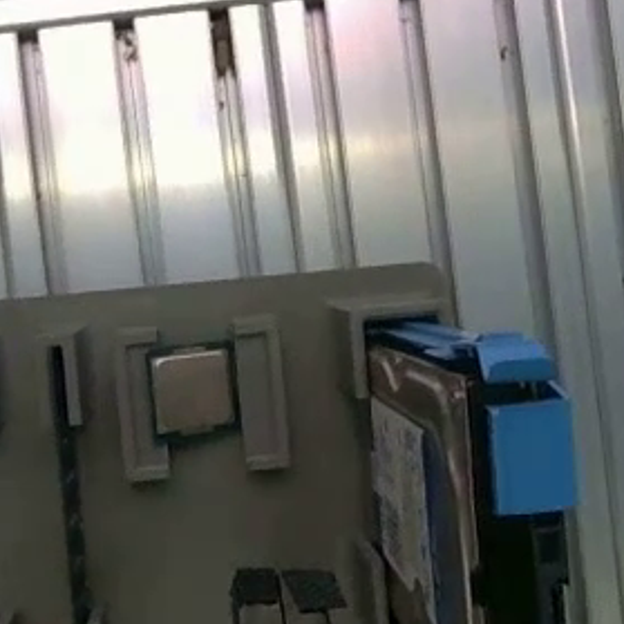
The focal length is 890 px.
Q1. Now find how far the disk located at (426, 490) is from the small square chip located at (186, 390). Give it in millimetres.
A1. 120 mm

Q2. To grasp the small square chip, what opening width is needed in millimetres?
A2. 32 mm

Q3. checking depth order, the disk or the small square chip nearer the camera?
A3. the disk

